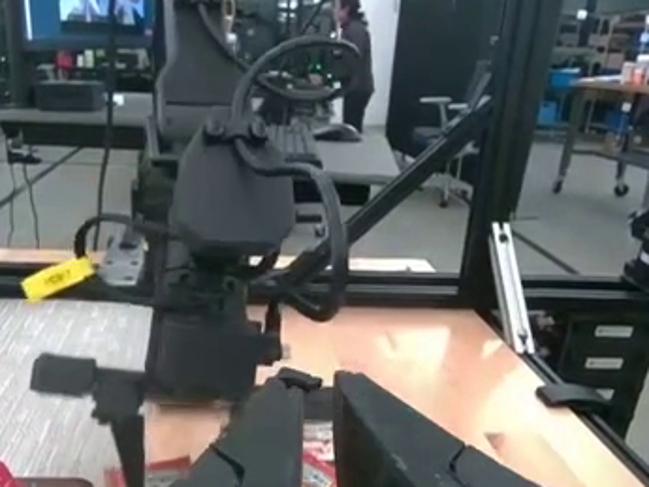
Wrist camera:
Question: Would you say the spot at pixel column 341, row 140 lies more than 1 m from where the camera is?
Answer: Yes

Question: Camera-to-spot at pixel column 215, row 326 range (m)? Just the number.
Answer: 0.320

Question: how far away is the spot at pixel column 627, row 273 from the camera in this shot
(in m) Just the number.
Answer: 0.815

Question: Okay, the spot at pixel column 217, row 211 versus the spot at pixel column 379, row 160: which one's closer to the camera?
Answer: spot at pixel column 217, row 211

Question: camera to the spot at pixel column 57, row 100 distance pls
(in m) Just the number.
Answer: 1.135

